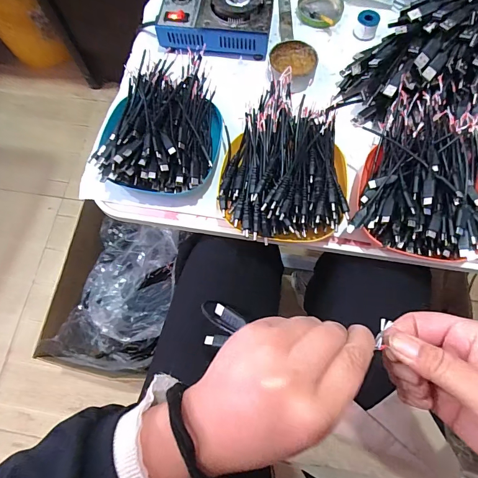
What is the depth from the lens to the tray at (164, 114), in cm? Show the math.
Opposite edges: (145, 51), (145, 191)
Actual size parallel to the image plane ≈ 16.4 cm
Apparent size = 191 − 51 = 140 px
Focal length ≈ 350 px
Distance from the camera = focal length × actual size ÷ apparent size = 350 × 16.4 ÷ 140 = 41.0 cm
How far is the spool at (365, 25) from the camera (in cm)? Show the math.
Opposite edges: (371, 9), (361, 41)
Actual size parallel to the image plane ≈ 4.6 cm
Apparent size = √((371 − 361)² + (41 − 9)²) = 34 px
Distance from the camera = focal length × actual size ÷ apparent size = 350 × 4.6 ÷ 34 = 47.4 cm
